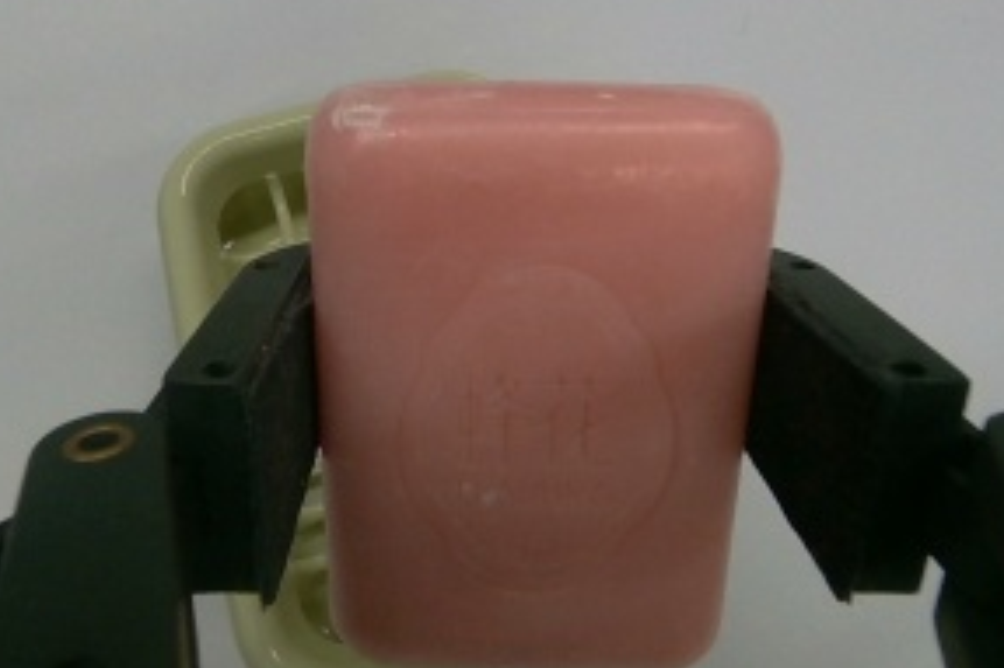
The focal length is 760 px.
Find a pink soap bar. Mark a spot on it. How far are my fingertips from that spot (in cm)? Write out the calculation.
Where the fingertips would meet: pixel (509, 306), depth: about 11.4 cm
Pink soap bar: pixel (543, 211), depth: about 7.8 cm
Forward = object depth - fingertip depth = 7.8 - 11.4 = -3.6 cm
Right of the fingertips: about 0.1 cm
Down from the fingertips: about -1.2 cm
Straight-line distance = sqrt(forward^2 + right^2 + down^2) = sqrt((-3.6)^2 + 0.1^2 + (-1.2)^2) = 3.8 cm
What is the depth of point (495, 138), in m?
0.078
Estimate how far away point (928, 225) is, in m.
0.197
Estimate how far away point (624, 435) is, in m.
0.082
